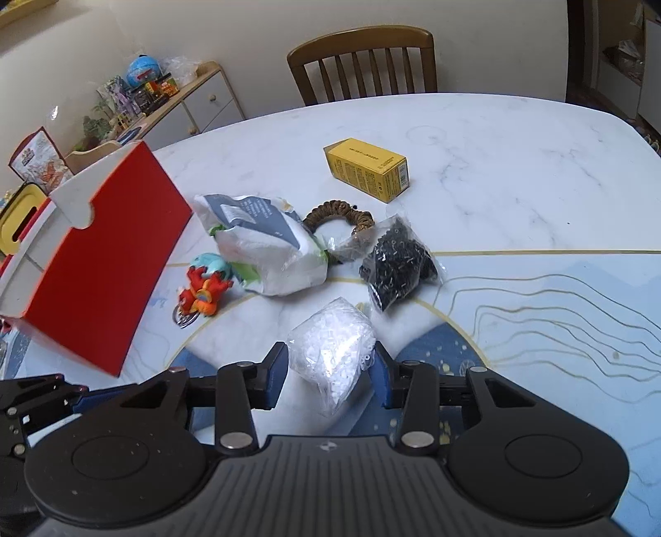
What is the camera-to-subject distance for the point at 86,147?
2.082 feet

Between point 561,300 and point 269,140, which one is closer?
point 561,300

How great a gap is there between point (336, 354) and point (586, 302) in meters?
0.170

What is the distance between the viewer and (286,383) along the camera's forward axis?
182 millimetres

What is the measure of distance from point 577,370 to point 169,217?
1.219 ft

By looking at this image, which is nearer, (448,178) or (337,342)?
(337,342)

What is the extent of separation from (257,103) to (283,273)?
111.1cm

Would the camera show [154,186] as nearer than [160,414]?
No

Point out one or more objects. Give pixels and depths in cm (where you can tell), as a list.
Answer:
- yellow carton (367, 169): 23.9 cm
- table (516, 136): 26.8 cm
- red keychain toy (203, 293): 21.7 cm
- wooden chair (363, 40): 71.8 cm
- braided ring (339, 212)
- white pouch (264, 247): 18.0 cm

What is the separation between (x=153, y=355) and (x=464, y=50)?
3.746ft

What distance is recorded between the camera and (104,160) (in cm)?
27.4

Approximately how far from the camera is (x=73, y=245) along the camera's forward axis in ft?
0.599

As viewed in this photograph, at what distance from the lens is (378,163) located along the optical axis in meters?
0.236

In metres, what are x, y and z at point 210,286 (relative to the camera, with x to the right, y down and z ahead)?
(-0.087, 0.008, 0.218)

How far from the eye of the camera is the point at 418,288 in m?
0.197

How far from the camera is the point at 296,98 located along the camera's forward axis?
1020 mm

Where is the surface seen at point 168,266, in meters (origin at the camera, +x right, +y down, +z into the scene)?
(-0.162, -0.009, 0.284)

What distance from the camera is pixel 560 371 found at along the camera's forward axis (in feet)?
0.446
